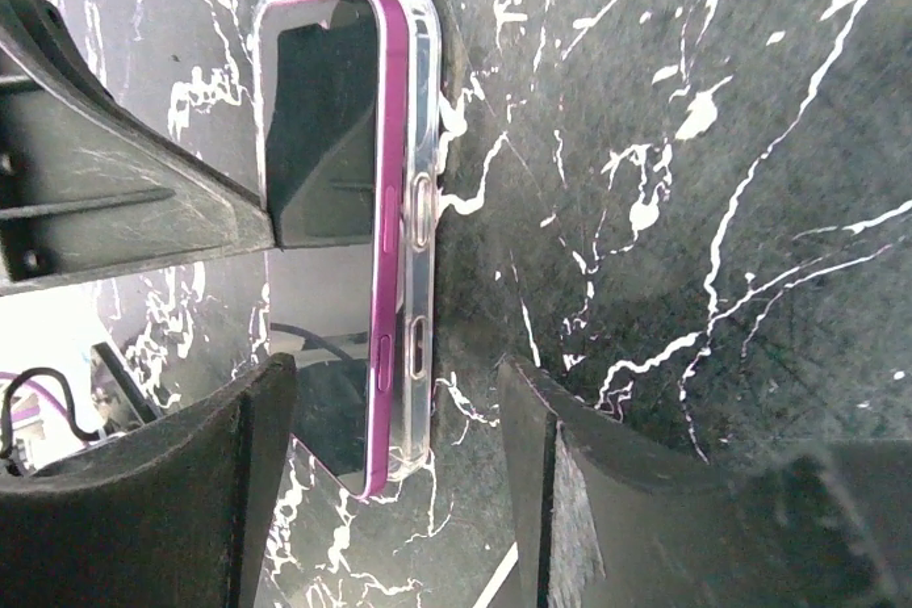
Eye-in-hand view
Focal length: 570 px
Input: In this image, is the purple phone less than 0.052 meters from the tips of the fingers? True or false?
Output: false
